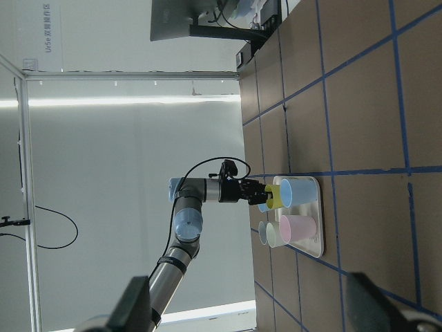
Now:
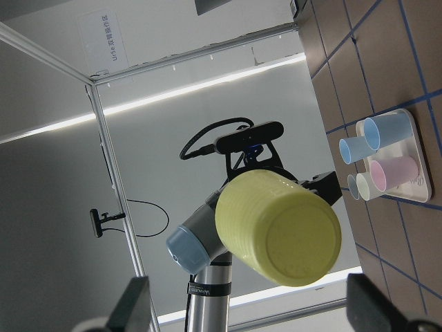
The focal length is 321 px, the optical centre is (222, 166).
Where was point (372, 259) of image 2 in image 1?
[267, 297]
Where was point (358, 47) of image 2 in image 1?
[287, 115]
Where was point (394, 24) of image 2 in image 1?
[318, 108]
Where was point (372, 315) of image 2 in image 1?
on the gripper
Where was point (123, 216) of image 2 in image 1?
[28, 223]
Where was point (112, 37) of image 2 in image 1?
[50, 28]
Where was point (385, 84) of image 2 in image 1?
[303, 153]
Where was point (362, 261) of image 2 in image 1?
[257, 297]
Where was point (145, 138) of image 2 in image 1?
[64, 140]
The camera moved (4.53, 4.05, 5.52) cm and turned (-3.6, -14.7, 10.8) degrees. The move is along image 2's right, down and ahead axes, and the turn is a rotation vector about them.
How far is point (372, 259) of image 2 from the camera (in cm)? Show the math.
Same point in image 1: (267, 297)
Lens distortion: small
Corrected for the turn = (267, 297) rotated by (3.6, 14.7, -10.8) degrees = (378, 264)
Parallax in x = 378 - 372 = 6 px, too small to triangulate
Estimated depth ≈ 119.3 cm
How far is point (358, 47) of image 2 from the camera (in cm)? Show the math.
Same point in image 1: (287, 115)
Lens distortion: small
Corrected for the turn = (287, 115) rotated by (3.6, 14.7, -10.8) degrees = (366, 68)
Parallax in y = 68 - 47 = 21 px
Pixels from centre = 68 - 166 = -98 px
Depth = (focal length × move down - pixels from centre × move ahead) / parallax = (321 × 4.05 - (-98) × 5.52) / 21 = (1300.05 - (-540.96)) / 21 = 1841.01 / 21 = 87.7 cm
